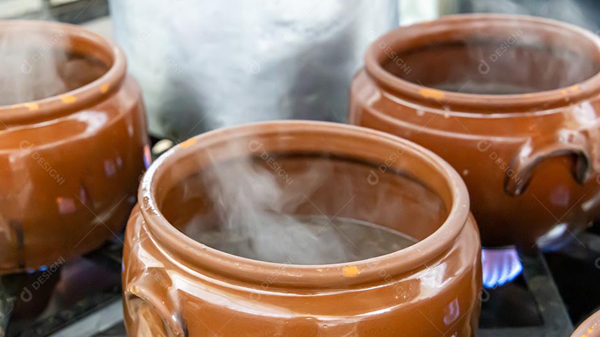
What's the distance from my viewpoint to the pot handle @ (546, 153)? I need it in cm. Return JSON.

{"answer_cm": 112.5}

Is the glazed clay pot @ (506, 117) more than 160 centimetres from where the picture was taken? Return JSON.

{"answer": false}

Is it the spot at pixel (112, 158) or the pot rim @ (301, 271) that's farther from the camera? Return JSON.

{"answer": "spot at pixel (112, 158)"}

